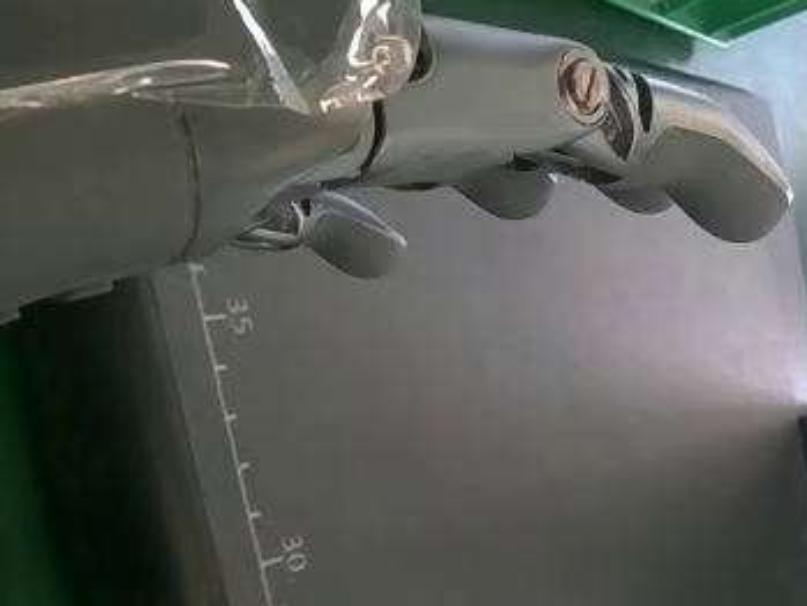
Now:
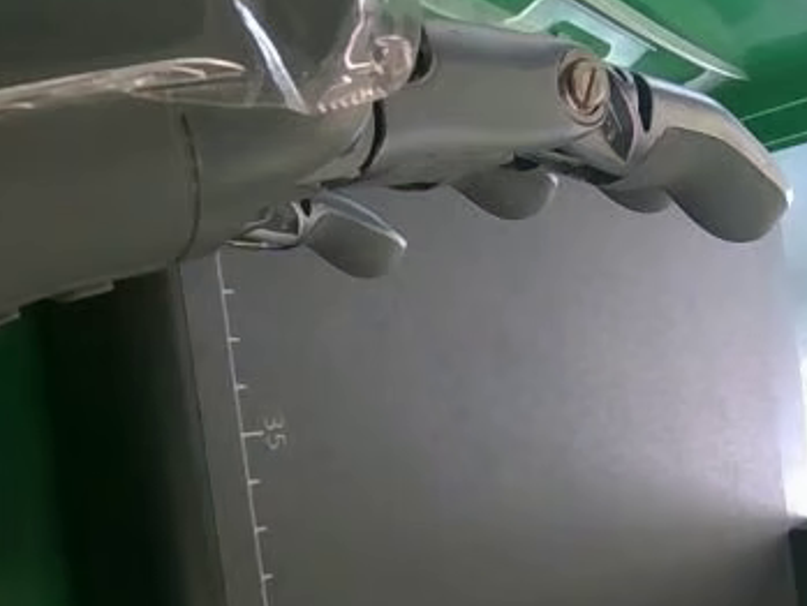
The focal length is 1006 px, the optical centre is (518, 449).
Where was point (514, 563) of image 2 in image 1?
[512, 451]
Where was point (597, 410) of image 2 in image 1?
[589, 295]
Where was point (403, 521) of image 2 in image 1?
[390, 408]
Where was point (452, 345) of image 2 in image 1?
[428, 226]
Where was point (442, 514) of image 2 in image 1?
[431, 401]
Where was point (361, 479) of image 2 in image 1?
[341, 365]
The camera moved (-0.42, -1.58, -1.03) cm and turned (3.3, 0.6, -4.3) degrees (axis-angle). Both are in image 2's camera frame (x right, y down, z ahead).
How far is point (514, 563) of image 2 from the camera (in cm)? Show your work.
In image 1: (512, 451)
Lens distortion: small
Corrected for the turn = (512, 451) rotated by (-3.3, -0.6, 4.3) degrees = (499, 508)
Shift in y = 508 - 563 = -55 px
Pixels from centre = 508 - 449 = 59 px
Depth = (focal length * move down - pixels from centre * move ahead) / shift = (1006 * (-1.58) - 59 * (-1.03)) / (-55) = (-1589.48 - (-60.77)) / (-55) = -1528.71 / (-55) = 27.8 cm
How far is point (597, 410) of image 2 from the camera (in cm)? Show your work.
In image 1: (589, 295)
Lens distortion: small
Corrected for the turn = (589, 295) rotated by (-3.3, -0.6, 4.3) degrees = (587, 359)
Shift in y = 359 - 410 = -51 px
Pixels from centre = 359 - 449 = -90 px
Depth = (focal length * move down - pixels from centre * move ahead) / shift = (1006 * (-1.58) - (-90) * (-1.03)) / (-51) = (-1589.48 - 92.7) / (-51) = -1682.18 / (-51) = 33.0 cm
